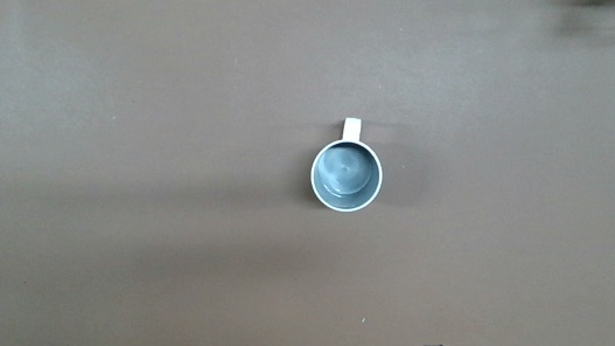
How wide do my fingers need to spread to hold the cup at (346, 171) in inches?
Around 3.7 inches.

how far away is the cup at (346, 171) from the camera in this shot
Measure in inches.
Around 24.2 inches.

